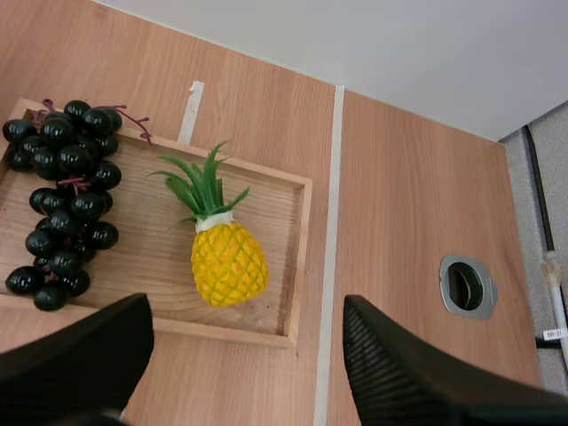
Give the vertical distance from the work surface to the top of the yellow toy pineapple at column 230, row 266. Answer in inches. roughly 2.6 inches
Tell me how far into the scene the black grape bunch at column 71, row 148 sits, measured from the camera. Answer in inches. roughly 9.3 inches
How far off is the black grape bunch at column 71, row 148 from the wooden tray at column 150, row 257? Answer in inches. roughly 4.0 inches
